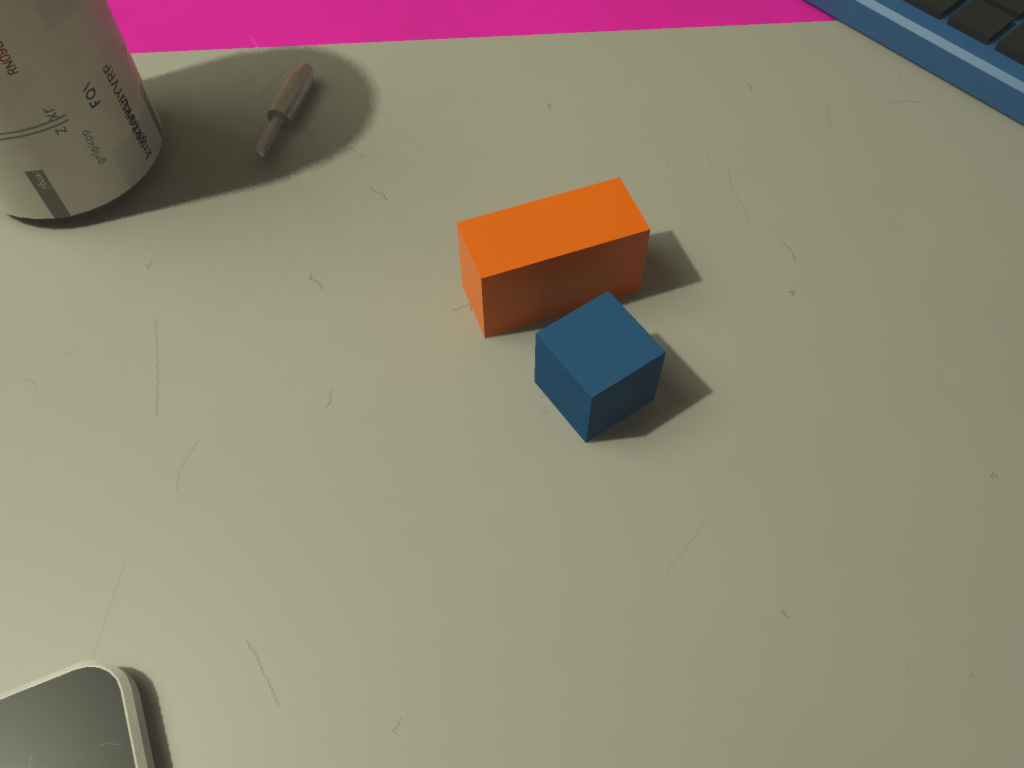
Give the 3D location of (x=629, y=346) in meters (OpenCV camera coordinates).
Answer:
(0.031, -0.010, 0.231)

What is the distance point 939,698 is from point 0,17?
28.4 cm

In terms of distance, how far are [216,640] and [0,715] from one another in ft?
0.156

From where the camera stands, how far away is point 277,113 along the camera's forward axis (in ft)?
0.997

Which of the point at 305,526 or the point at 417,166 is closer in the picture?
the point at 305,526

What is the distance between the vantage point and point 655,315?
266mm

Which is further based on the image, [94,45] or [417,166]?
[417,166]

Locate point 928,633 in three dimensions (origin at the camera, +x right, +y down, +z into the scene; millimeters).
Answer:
(101, 60, 216)

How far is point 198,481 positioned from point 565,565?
10.1 cm

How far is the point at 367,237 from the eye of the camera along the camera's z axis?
283 millimetres

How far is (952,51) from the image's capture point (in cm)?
31.0

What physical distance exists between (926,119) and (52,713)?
31.7 cm

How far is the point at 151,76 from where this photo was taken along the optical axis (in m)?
0.325

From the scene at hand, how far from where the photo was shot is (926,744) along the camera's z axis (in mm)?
203

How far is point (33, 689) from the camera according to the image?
0.665 ft

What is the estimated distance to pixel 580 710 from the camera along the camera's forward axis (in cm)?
20.7

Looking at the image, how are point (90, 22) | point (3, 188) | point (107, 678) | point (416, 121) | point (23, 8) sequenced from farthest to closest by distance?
1. point (416, 121)
2. point (3, 188)
3. point (90, 22)
4. point (23, 8)
5. point (107, 678)
